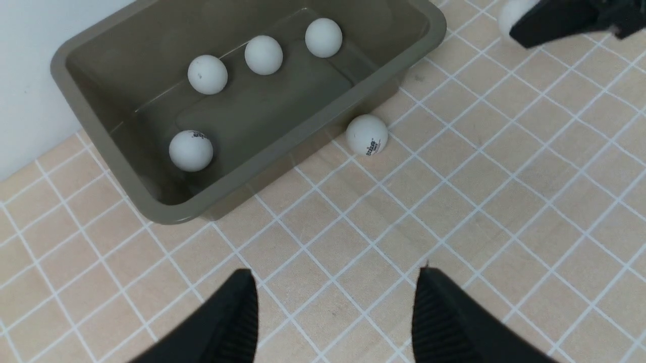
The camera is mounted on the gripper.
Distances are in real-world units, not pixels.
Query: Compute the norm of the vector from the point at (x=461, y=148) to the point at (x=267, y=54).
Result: 22.0cm
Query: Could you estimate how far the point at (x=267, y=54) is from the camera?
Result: 47.3cm
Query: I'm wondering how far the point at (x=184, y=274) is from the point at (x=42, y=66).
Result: 23.3cm
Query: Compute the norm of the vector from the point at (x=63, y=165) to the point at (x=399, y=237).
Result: 34.6cm
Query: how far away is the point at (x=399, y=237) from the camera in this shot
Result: 41.1cm
